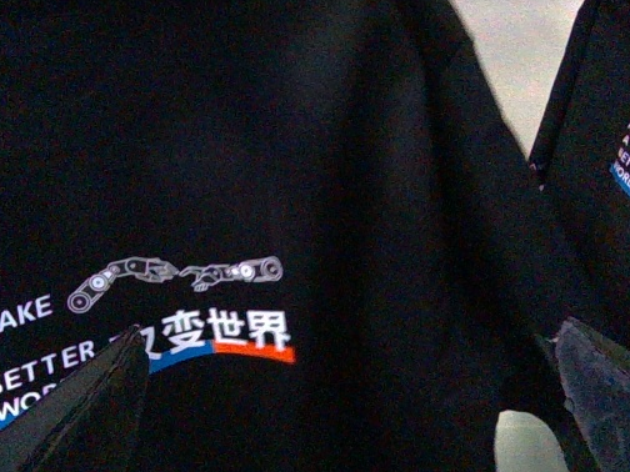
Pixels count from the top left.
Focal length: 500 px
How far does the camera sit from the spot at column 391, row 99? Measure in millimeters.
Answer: about 274 mm
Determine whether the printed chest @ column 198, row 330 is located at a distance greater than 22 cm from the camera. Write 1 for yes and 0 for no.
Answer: 1
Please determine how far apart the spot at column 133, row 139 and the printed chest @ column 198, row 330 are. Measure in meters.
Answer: about 0.125 m
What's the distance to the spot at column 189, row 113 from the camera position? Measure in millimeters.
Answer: about 274 mm
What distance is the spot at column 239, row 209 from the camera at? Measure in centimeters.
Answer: about 30.7 cm
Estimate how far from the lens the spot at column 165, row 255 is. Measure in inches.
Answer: about 12.3 in
